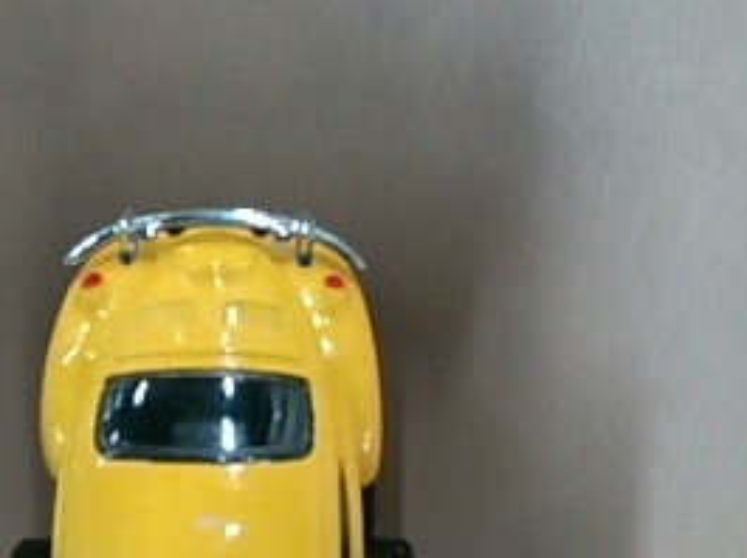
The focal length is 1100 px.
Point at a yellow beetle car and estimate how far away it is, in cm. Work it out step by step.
Location: (210, 407)
Opposite edges: (54, 529), (362, 529)
Apparent size = 362 - 54 = 308 px
Real size: about 3.7 cm
Distance from the camera = focal length * real size / apparent size = 1100 * 3.7 / 308 = 13.2 cm
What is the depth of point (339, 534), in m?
0.13
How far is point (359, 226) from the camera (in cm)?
15.9
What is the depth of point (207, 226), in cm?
14.7
